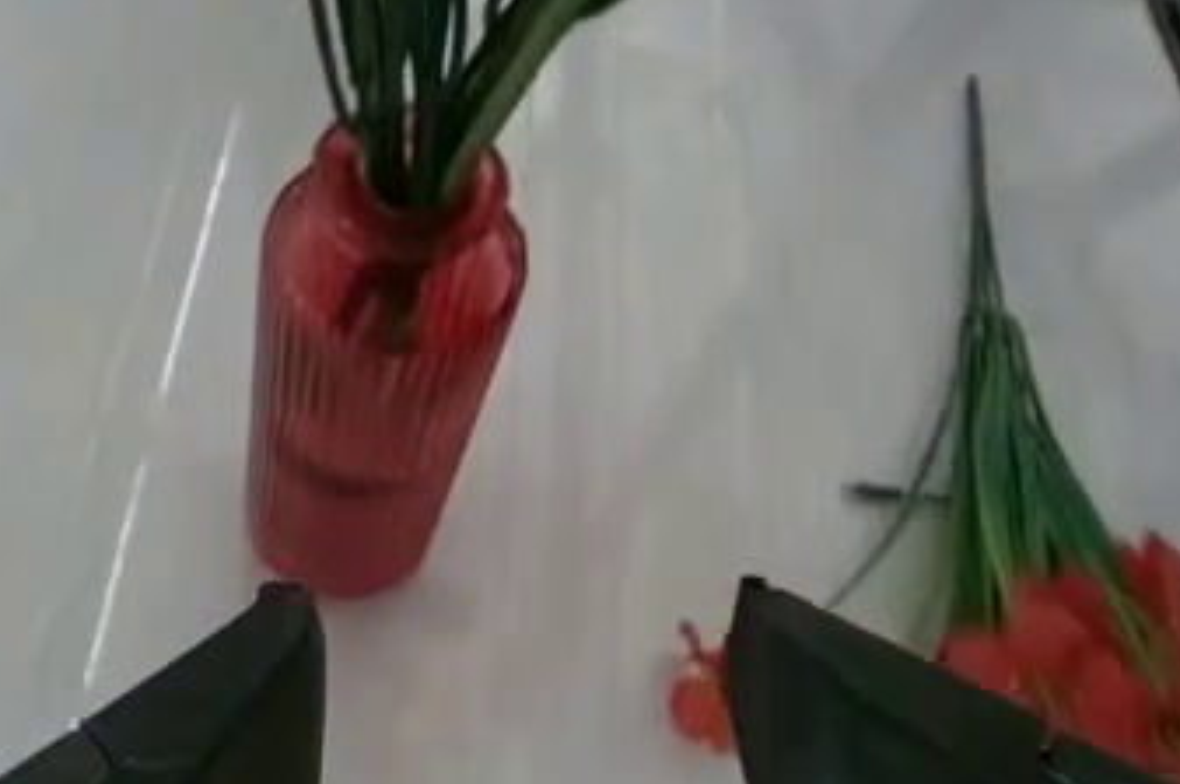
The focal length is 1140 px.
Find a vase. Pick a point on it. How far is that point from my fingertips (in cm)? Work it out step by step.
Where the fingertips would meet: pixel (535, 632), depth ≈ 11.0 cm
Vase: pixel (386, 285), depth ≈ 20.6 cm
Ahead = object depth − fingertip depth = 20.6 − 11.0 = 9.6 cm
Right of the fingertips ≈ -1.8 cm
Down from the fingertips ≈ -4.6 cm
Straight-line distance = √(ahead² + right² + down²) = √(9.6² + (-1.8)² + (-4.6)²) = 10.8 cm
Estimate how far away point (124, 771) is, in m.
0.069
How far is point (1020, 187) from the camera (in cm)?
42.5
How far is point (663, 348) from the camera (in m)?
0.359
